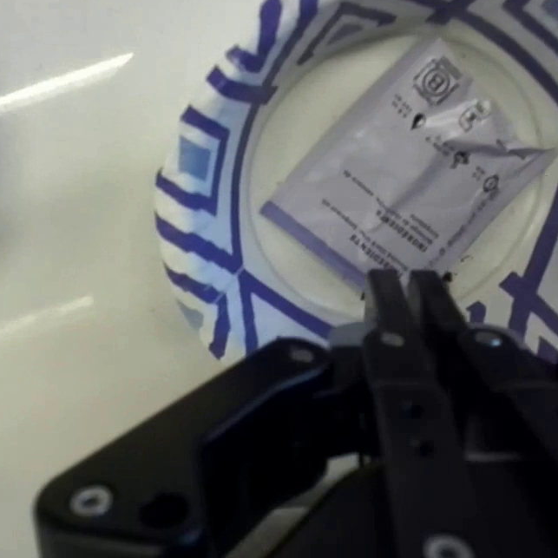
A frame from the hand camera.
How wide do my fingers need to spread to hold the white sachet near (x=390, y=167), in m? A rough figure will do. 0.07 m
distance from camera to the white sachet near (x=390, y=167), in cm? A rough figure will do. 20 cm
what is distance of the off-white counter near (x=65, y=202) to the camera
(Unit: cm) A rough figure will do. 21 cm
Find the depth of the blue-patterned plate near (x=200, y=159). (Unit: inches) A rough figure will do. 7 in
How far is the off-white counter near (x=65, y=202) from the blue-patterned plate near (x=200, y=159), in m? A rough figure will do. 0.06 m
